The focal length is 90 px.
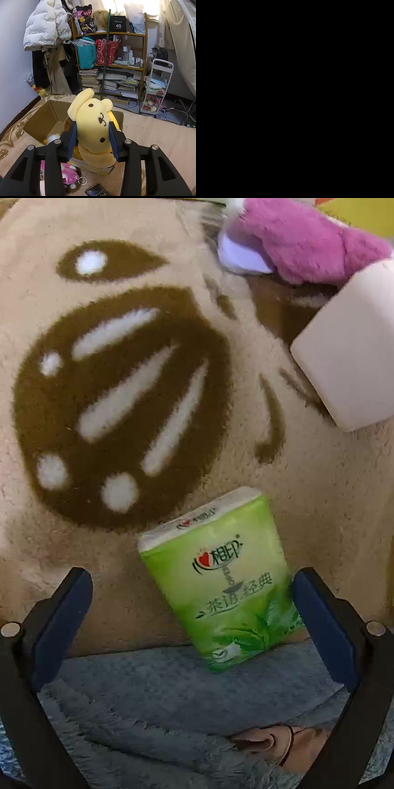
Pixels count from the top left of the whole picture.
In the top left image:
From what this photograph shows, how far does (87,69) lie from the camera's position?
0.926 meters

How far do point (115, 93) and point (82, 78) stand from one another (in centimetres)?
38.9

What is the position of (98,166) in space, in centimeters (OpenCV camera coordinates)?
(0.2, 9.7, 10.6)

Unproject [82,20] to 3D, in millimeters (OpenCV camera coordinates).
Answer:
(-127, -701, 615)

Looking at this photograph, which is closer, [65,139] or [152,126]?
[65,139]

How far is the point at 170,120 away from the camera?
0.757 metres

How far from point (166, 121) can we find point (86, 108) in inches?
15.32

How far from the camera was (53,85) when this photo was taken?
1.002 metres

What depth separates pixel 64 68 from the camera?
39.68 inches

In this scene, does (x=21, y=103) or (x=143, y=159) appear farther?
(x=21, y=103)

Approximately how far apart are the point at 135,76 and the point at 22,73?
1.278 meters

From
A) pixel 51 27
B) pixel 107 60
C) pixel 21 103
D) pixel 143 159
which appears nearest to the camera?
pixel 143 159

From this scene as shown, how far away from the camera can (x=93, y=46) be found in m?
0.759

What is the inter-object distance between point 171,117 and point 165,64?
2.004 feet

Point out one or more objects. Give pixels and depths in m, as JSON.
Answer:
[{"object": "yellow plush dog", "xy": [93, 128], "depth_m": 0.102}]

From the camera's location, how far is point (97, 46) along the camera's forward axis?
77.8 centimetres

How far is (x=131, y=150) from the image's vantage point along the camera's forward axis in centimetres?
6.4

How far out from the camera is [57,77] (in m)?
0.968
